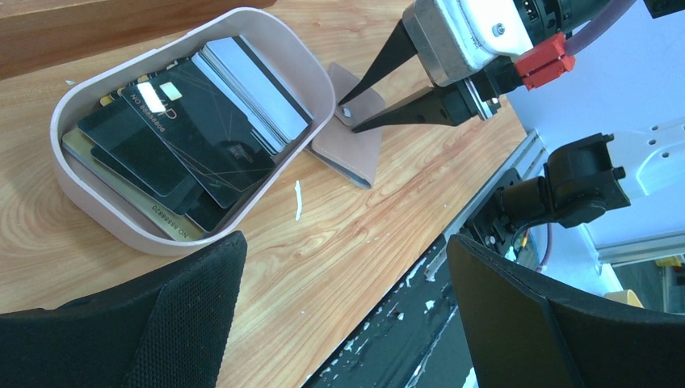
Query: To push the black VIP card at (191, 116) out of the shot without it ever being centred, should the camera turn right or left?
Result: right
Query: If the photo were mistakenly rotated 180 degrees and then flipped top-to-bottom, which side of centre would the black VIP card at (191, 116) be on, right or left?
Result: right
